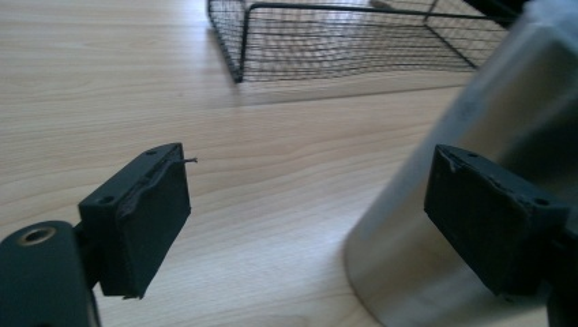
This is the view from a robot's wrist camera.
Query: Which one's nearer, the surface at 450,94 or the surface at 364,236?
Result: the surface at 364,236
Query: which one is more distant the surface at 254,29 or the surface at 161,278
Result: the surface at 254,29
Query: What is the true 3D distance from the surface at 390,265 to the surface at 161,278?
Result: roughly 14.3 centimeters
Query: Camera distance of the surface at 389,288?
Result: Close to 17.5 centimeters.
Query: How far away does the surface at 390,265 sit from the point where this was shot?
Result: I'd estimate 16.9 centimeters.
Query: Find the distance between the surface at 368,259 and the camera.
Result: The depth is 18.7 centimeters.
